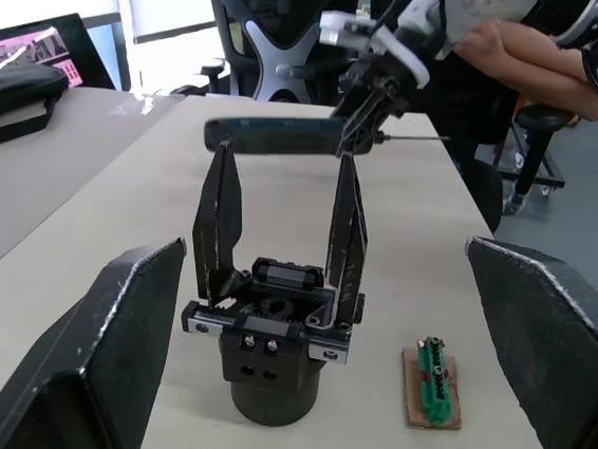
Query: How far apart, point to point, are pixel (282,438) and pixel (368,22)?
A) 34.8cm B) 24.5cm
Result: A
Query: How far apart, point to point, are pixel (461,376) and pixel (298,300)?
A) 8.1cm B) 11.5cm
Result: B
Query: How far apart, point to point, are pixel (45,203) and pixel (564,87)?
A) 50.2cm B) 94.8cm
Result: B
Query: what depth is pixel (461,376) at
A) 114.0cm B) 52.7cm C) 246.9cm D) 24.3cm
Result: D
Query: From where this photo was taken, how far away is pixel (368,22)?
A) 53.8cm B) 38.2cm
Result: B
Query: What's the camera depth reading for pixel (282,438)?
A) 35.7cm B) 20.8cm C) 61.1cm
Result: B
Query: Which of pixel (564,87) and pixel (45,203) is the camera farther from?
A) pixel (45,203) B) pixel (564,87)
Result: B
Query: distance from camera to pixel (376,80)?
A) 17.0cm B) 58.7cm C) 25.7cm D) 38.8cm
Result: D
